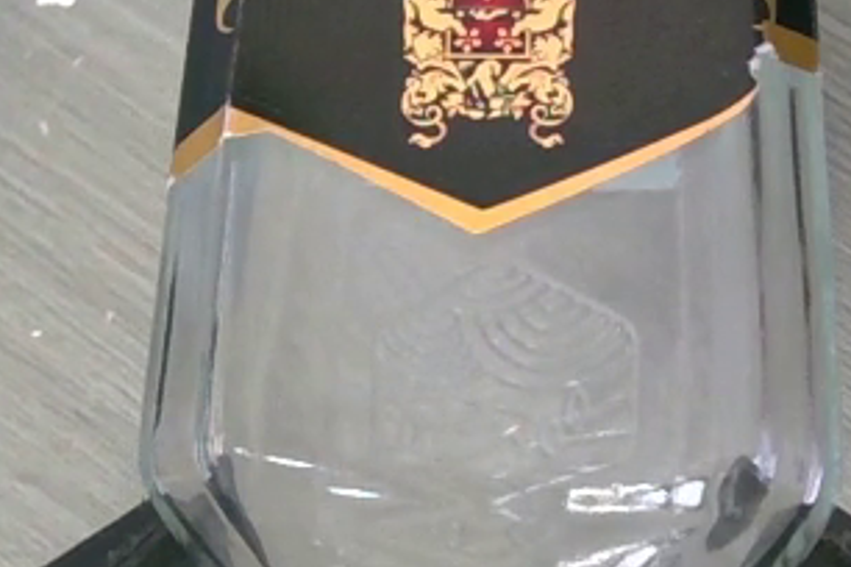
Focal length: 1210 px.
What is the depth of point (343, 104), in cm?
11.0
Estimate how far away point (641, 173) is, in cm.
10.9
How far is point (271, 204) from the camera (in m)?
0.11
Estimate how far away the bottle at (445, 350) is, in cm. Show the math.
Real size ≈ 6.3 cm
Edges: (154, 350), (830, 350)
Apparent size = 830 − 154 = 676 px
Depth = focal length × real size / apparent size = 1210 × 6.3 / 676 = 11.3 cm
